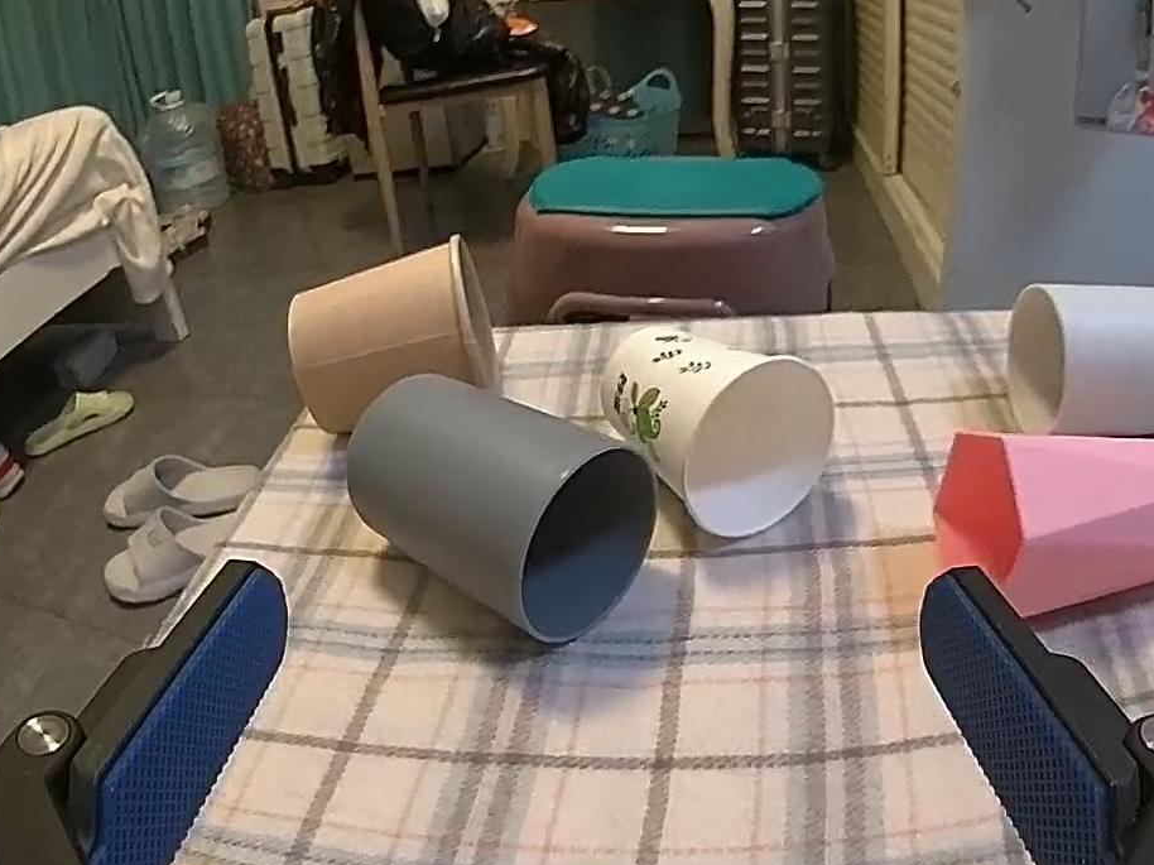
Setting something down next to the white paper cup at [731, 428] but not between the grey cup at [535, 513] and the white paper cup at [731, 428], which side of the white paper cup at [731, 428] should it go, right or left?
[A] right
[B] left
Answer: A
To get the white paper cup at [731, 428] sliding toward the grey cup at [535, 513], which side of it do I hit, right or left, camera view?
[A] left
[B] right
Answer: B
